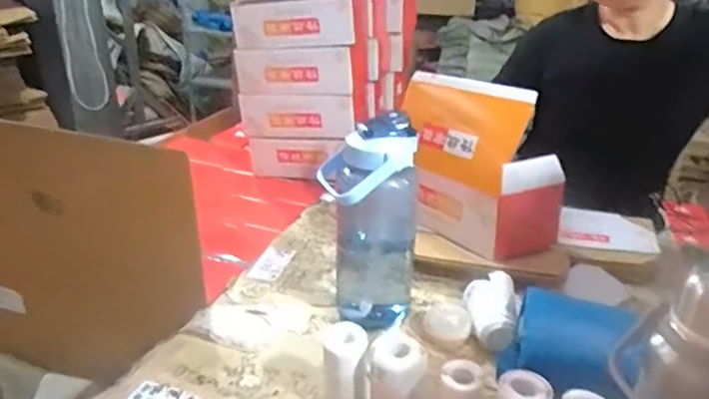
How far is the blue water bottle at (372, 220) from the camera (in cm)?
77.3
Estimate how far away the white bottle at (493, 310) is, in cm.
78.9
